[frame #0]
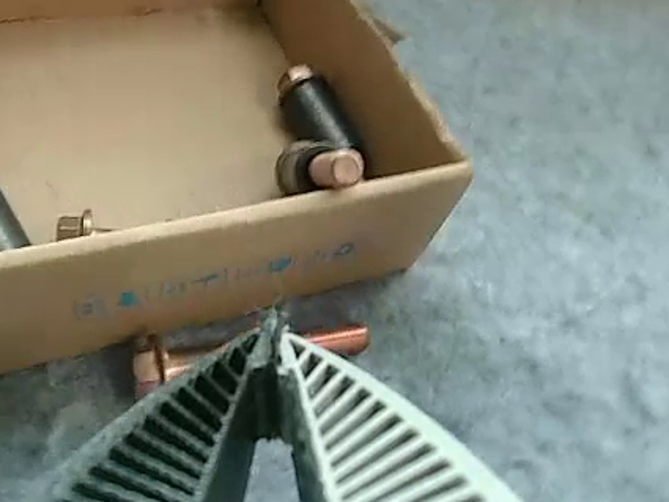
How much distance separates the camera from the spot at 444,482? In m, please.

Approximately 0.093 metres.

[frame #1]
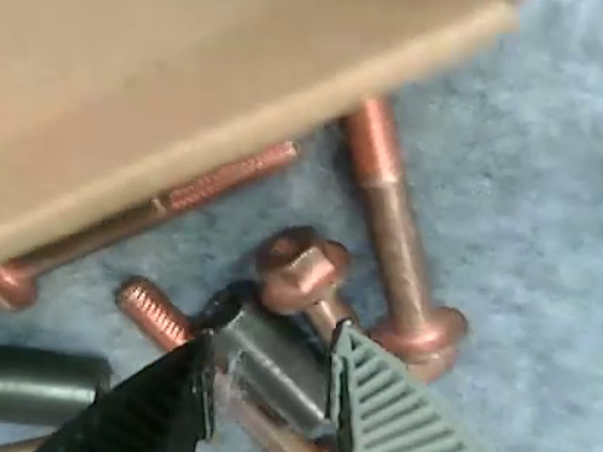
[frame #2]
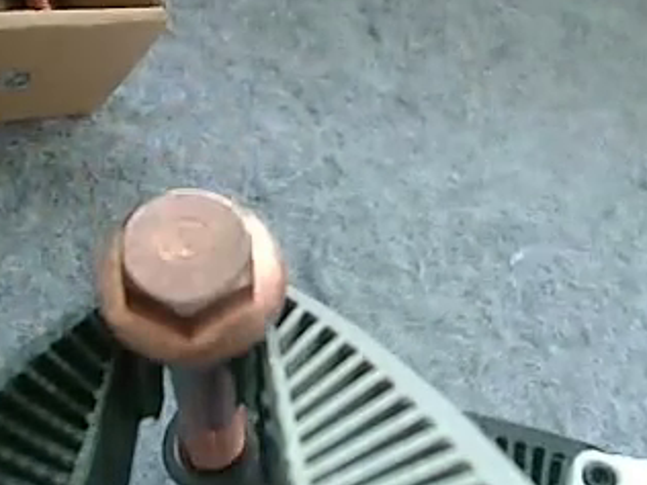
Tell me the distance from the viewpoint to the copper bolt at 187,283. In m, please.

The camera is 0.108 metres from the copper bolt at 187,283.

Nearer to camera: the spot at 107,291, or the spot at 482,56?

I'd say the spot at 107,291.

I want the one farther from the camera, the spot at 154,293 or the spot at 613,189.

I think the spot at 613,189.

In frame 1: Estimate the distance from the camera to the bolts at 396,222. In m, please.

I'd estimate 0.134 metres.

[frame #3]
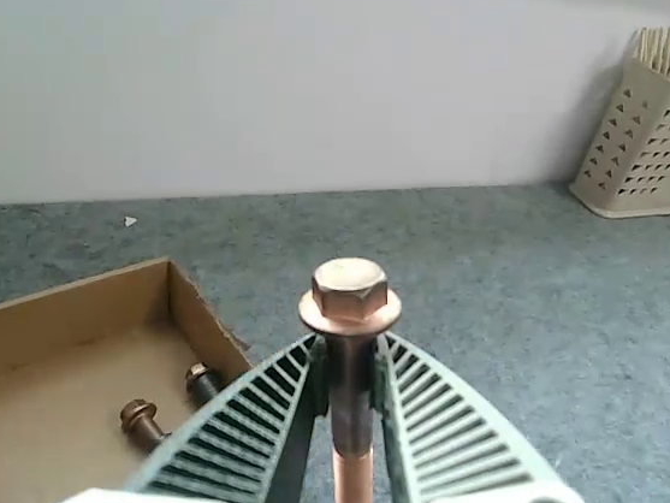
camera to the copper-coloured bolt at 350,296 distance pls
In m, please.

Maybe 0.115 metres.

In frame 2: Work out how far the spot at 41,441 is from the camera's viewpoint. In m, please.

The spot at 41,441 sits about 0.095 metres away.

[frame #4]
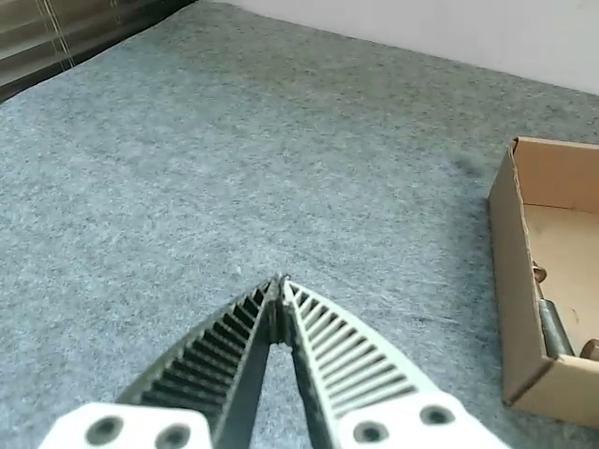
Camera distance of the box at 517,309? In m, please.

The box at 517,309 sits about 0.211 metres away.

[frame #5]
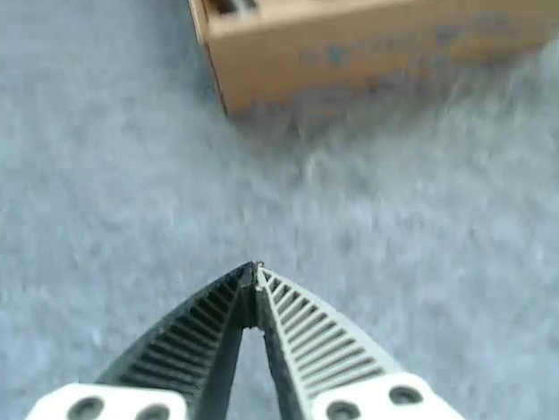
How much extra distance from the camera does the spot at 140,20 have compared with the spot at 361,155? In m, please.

That's about 0.032 metres.

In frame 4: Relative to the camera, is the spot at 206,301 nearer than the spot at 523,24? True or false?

true

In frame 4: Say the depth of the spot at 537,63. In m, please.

It's about 0.402 metres away.

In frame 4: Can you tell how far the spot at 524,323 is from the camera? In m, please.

Maybe 0.199 metres.

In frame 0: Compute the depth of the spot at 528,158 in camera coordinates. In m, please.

0.310 metres or so.

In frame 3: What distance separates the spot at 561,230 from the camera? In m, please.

About 0.588 metres from the camera.

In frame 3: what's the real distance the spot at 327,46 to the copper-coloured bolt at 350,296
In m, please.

About 0.389 metres, straight-line.

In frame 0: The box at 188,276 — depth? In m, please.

About 0.188 metres.

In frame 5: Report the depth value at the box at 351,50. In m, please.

The camera is 0.154 metres from the box at 351,50.

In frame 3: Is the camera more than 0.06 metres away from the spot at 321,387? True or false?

true

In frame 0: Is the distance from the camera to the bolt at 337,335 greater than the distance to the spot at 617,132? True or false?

false

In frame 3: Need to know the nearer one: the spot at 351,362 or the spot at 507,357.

The spot at 351,362 is closest.

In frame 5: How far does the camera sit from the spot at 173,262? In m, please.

0.160 metres from the camera.

